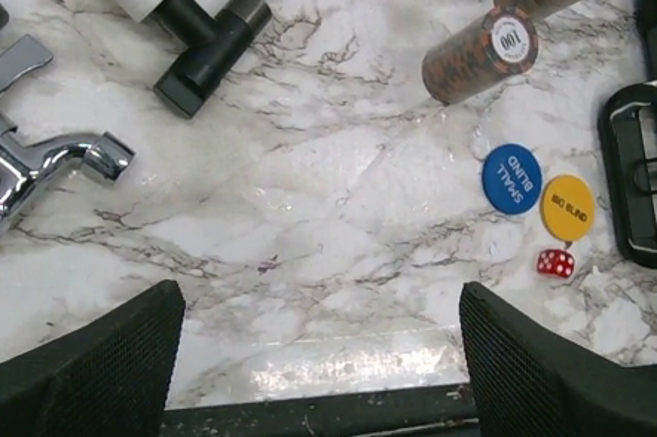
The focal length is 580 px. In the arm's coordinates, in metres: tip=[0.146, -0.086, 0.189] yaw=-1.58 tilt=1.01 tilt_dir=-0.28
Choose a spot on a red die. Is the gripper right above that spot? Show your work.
Red die: pixel (555, 262)
Going straight down, the gripper lands at: (203, 282)
Offset right in the image ~ 0.232 m
Offset up in the image ~ 0.012 m
Image right, in the arm's axes = (cos(yaw), sin(yaw)) = (cos(-1.58), sin(-1.58)) = (-0.009, -1.000)
Image up, in the arm's axes = (-sin(yaw), cos(yaw)) = (1.000, -0.009)
Move = offset right * image right + offset up * image up = 0.232 * (-0.009, -1.000) + 0.012 * (1.000, -0.009) = (0.010, -0.232) m
Goal = tip + move = (0.146, -0.086) + (0.010, -0.232) = (0.156, -0.318) m
Length of the move = sqrt(0.010**2 + (-0.232)**2) = 0.232 m
Lined up (within 0.02 m)? 0.232 >= 0.02, so no
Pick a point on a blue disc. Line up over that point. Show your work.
Blue disc: pixel (512, 177)
Going straight down, the gripper lands at: (203, 282)
Offset right in the image ~ 0.205 m
Offset up in the image ~ 0.070 m
Image right, in the arm's axes = (cos(yaw), sin(yaw)) = (cos(-1.58), sin(-1.58)) = (-0.009, -1.000)
Image up, in the arm's axes = (-sin(yaw), cos(yaw)) = (1.000, -0.009)
Move = offset right * image right + offset up * image up = 0.205 * (-0.009, -1.000) + 0.070 * (1.000, -0.009) = (0.068, -0.206) m
Goal = tip + move = (0.146, -0.086) + (0.068, -0.206) = (0.214, -0.292) m
Length of the move = sqrt(0.068**2 + (-0.206)**2) = 0.217 m
Lined up already (within 0.02 m)? 0.217 >= 0.02, so no
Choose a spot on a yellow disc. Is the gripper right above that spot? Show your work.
Yellow disc: pixel (568, 205)
Going straight down, the gripper lands at: (203, 282)
Offset right in the image ~ 0.256 m
Offset up in the image ~ 0.053 m
Image right, in the arm's axes = (cos(yaw), sin(yaw)) = (cos(-1.58), sin(-1.58)) = (-0.009, -1.000)
Image up, in the arm's axes = (-sin(yaw), cos(yaw)) = (1.000, -0.009)
Move = offset right * image right + offset up * image up = 0.256 * (-0.009, -1.000) + 0.053 * (1.000, -0.009) = (0.051, -0.256) m
Goal = tip + move = (0.146, -0.086) + (0.051, -0.256) = (0.197, -0.342) m
Length of the move = sqrt(0.051**2 + (-0.256)**2) = 0.261 m
Lined up (within 0.02 m)? 0.261 >= 0.02, so no
